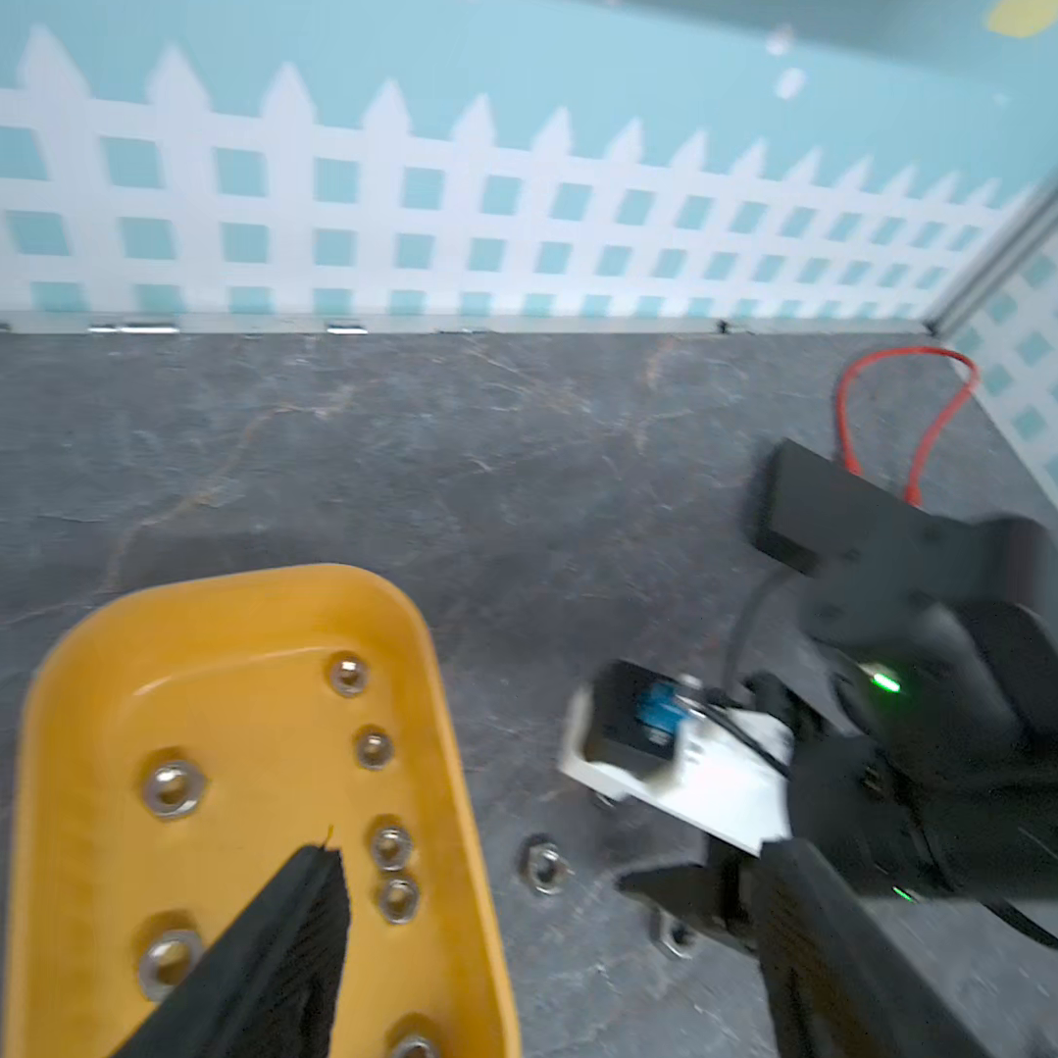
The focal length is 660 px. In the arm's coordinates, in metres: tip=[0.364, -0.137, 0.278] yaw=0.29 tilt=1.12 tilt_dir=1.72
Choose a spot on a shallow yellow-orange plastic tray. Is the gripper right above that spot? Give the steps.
Shallow yellow-orange plastic tray: pixel (188, 671)
Going straight down, the gripper lands at: (378, 984)
Error right in the picture ≈ -0.115 m
Error up in the picture ≈ 0.125 m
Picture right, in the arm's axes = (cos(yaw), sin(yaw)) = (cos(0.29), sin(0.29)) = (0.958, 0.286)
Picture up, in the arm's axes = (-sin(yaw), cos(yaw)) = (-0.286, 0.958)
Move = error right * picture right + error up * picture up = -0.115 * (0.958, 0.286) + 0.125 * (-0.286, 0.958) = (-0.146, 0.087) m
Goal = tip + move = (0.364, -0.137) + (-0.146, 0.087) = (0.218, -0.050) m
Length of the move = sqrt((-0.146)^2 + 0.087^2) = 0.170 m
Lined up (within 0.02 m)? 0.170 >= 0.02, so no
